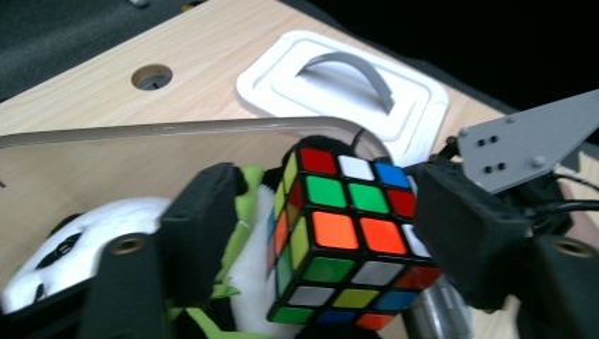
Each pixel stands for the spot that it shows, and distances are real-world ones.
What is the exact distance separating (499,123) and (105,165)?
0.250 m

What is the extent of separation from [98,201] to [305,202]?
0.170 meters

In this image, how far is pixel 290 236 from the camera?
0.432ft

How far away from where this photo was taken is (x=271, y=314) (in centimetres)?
13.6

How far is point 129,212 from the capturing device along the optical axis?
0.179 meters

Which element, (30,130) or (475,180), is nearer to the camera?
(475,180)

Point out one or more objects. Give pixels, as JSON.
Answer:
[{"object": "puzzle cube", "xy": [339, 240]}]

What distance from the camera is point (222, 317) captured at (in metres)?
0.138

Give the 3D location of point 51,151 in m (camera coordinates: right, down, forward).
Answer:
(-0.140, -0.010, 0.172)

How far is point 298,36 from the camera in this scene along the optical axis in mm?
436

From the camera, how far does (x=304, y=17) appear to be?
483 mm

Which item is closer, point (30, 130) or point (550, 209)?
point (550, 209)

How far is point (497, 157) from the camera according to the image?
0.185 meters

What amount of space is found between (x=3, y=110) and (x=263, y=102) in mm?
287

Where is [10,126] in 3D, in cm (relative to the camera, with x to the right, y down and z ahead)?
(-31.0, -4.7, 32.7)

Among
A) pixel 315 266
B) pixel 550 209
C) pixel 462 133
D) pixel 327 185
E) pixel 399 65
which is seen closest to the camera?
pixel 315 266

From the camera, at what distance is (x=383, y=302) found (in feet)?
0.441

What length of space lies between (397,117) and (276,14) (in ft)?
0.871
